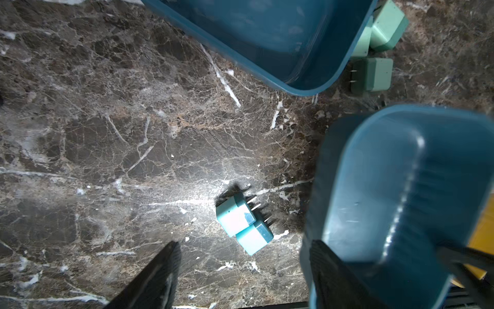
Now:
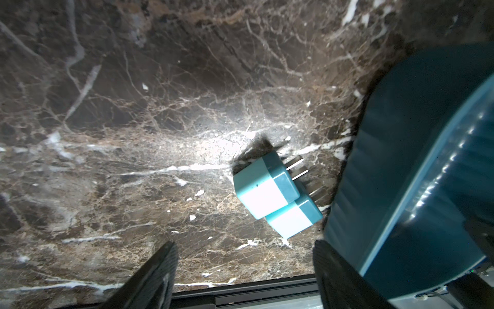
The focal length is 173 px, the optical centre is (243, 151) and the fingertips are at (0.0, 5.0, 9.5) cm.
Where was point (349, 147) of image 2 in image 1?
[288, 191]
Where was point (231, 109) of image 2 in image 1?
[215, 167]
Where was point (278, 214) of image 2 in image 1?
[243, 234]
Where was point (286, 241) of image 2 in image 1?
[255, 266]
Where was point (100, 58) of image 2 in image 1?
[154, 143]
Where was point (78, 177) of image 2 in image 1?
[122, 205]
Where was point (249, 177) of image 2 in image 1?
[224, 206]
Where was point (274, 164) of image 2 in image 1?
[239, 199]
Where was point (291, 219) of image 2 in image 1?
[253, 239]
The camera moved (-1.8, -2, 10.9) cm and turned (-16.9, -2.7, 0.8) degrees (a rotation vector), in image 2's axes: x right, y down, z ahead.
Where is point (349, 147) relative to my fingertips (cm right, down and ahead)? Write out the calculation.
In image 1: (288, 191)
Lens distortion: small
Without the rotation = (288, 191) rotated by (16.9, 2.7, -0.8) degrees = (296, 139)
Parallax in x = 296 - 349 = -53 px
Pixels from centre = 296 - 243 = 53 px
Depth = (focal length * move right - pixels from centre * move ahead) / parallax = (173 * (-1.8) - 53 * 10.9) / (-53) = (-311.4 - 577.7) / (-53) = -889.1 / (-53) = 16.8 cm
Right of the camera = (x - centre x) * depth / focal length = (349 - 243) * 16.8 / 173 = 10.3 cm
Down from the camera = (y - centre y) * depth / focal length = (147 - 151) * 16.8 / 173 = -0.4 cm
Offset = (right, down, depth) - fingertips = (10.3, -0.4, 16.8) - (0.0, 5.0, 9.5) = (10.3, -5.4, 7.3) cm
If I closed now, would that point be between the fingertips? no
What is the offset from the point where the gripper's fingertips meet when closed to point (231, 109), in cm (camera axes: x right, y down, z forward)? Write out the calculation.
In image 1: (215, 167)
Lens distortion: small
Without the rotation = (215, 167) rotated by (16.9, 2.7, -0.8) degrees = (223, 116)
Parallax in x = 223 - 231 = -8 px, too small to triangulate
Depth ~ 13.0 cm
Right of the camera ~ -0.9 cm
Down from the camera ~ -2.9 cm
Offset = (right, down, depth) - fingertips = (-0.9, -2.9, 13.0) - (0.0, 5.0, 9.5) = (-0.9, -7.9, 3.5) cm
If I closed now, would that point be between the fingertips? no
